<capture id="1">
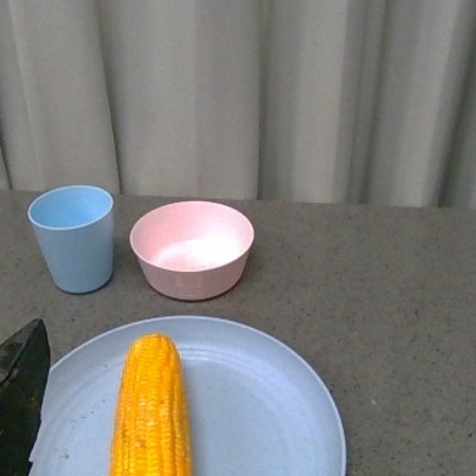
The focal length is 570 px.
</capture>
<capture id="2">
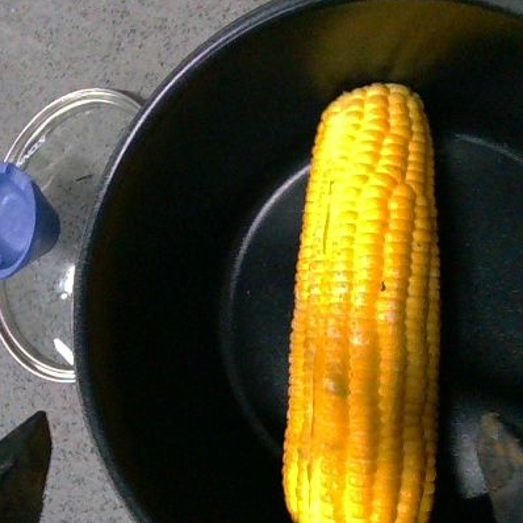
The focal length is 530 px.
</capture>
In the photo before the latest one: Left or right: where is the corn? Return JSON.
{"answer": "left"}

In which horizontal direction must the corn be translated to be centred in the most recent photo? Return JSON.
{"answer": "left"}

